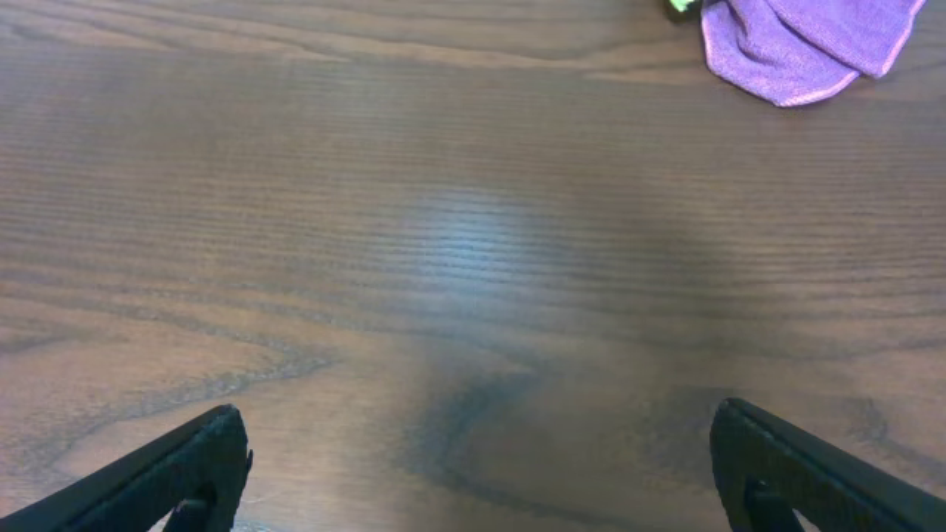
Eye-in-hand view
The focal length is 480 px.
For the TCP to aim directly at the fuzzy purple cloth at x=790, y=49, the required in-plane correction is seven inches to the right and three inches up.
